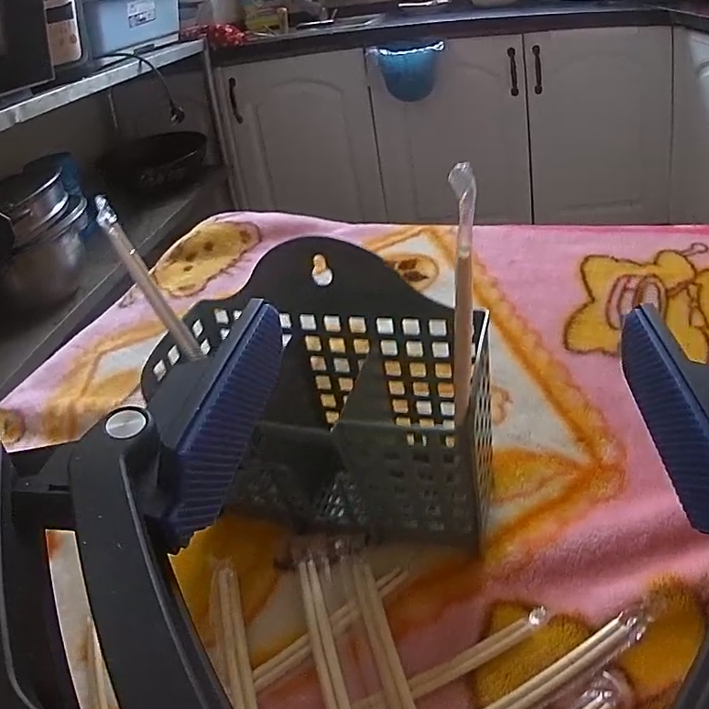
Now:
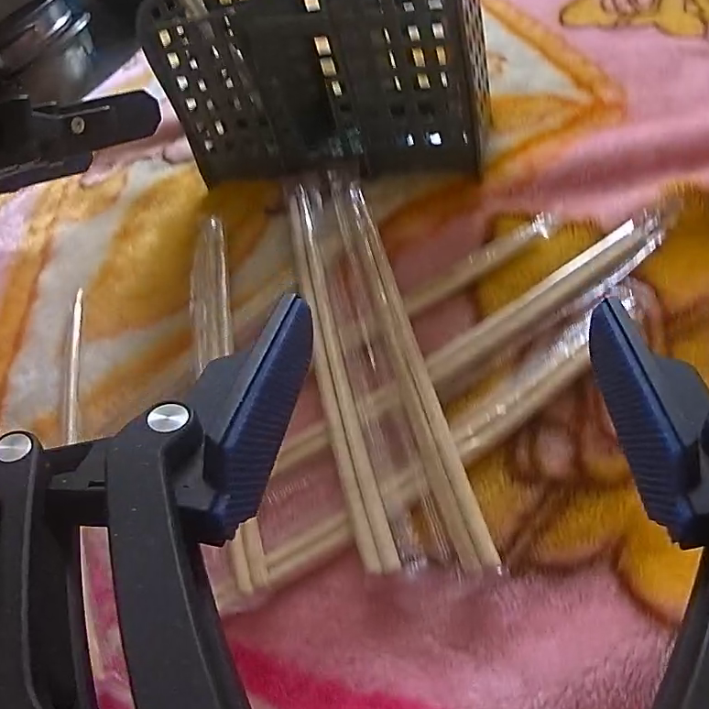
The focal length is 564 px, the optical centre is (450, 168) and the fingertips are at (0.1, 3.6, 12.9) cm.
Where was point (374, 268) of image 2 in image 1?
[381, 649]
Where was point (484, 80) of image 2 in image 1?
[486, 437]
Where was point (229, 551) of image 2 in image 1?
out of view
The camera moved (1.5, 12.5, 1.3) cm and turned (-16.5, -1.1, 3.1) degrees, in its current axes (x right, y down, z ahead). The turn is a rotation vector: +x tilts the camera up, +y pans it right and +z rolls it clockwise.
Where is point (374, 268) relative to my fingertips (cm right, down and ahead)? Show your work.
Same point in image 1: (381, 649)
Lens distortion: too large to triangulate
Depth ~ 23.5 cm
Right of the camera = (x - centre x) * depth / focal length = (374 - 450) * 23.5 / 564 = -3.2 cm
Down from the camera = (y - centre y) * depth / focal length = (268 - 168) * 23.5 / 564 = 4.2 cm
Offset = (right, down, depth) - fingertips = (-3.2, 4.2, 23.5) - (0.1, 3.6, 12.9) = (-3.3, 0.6, 10.6) cm
Between the fingers? no
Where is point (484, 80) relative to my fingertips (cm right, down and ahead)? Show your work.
Same point in image 1: (486, 437)
Lens distortion: too large to triangulate
Depth ~ 31.7 cm
Right of the camera = (x - centre x) * depth / focal length = (484 - 450) * 31.7 / 564 = 1.9 cm
Down from the camera = (y - centre y) * depth / focal length = (80 - 168) * 31.7 / 564 = -4.9 cm
Offset = (right, down, depth) - fingertips = (1.9, -4.9, 31.7) - (0.1, 3.6, 12.9) = (1.8, -8.5, 18.8) cm
Between the fingers? no
